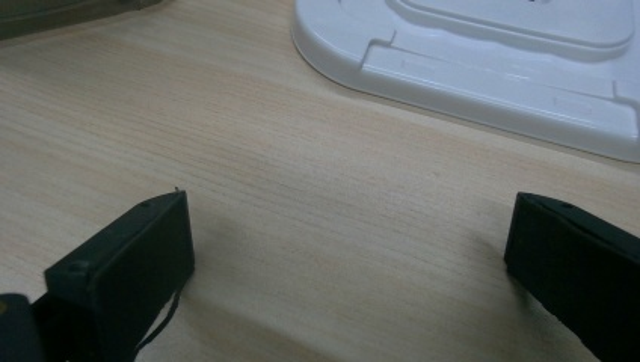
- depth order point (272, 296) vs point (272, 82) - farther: Point (272, 82).
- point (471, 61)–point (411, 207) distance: 6.4 cm.
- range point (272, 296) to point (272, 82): 8.2 cm.
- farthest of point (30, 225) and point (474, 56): Point (474, 56).
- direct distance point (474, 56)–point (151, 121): 12.5 cm.
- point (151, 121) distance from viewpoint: 12.2 cm.
